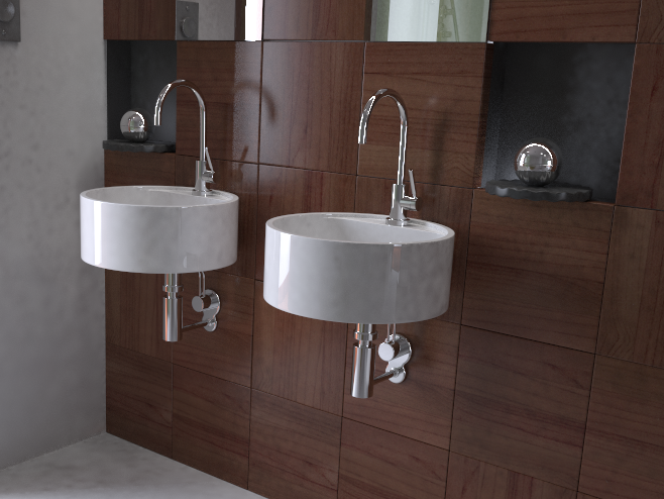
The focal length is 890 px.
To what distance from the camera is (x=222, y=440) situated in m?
2.62

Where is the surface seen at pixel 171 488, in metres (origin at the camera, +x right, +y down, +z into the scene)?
(-0.47, 0.70, 2.57)

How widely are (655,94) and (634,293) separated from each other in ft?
1.30

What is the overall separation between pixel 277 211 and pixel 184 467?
892mm

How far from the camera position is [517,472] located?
2.07 metres

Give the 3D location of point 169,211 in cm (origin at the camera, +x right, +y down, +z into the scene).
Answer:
(-40, -9, 216)

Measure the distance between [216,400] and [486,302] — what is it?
94cm

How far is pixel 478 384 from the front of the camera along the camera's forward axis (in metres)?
2.10

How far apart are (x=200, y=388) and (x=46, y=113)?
922 millimetres

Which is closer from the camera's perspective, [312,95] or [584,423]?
[584,423]

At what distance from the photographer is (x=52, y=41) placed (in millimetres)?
2558

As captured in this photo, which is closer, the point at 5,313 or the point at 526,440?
the point at 526,440

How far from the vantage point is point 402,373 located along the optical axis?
2208 mm

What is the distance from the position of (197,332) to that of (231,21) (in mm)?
888

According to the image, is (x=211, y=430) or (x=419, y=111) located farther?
(x=211, y=430)

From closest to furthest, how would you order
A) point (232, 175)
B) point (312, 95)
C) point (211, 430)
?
point (312, 95) < point (232, 175) < point (211, 430)

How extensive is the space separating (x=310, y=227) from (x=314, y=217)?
3 centimetres

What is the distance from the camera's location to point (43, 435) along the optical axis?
8.94 ft

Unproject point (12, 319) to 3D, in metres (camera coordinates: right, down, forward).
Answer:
(-0.94, 0.21, 2.57)

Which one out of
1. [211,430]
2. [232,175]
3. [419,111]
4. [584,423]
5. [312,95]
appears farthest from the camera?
[211,430]

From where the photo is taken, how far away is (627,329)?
1.89 meters

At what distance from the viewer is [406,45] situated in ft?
6.92

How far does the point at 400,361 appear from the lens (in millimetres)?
2209
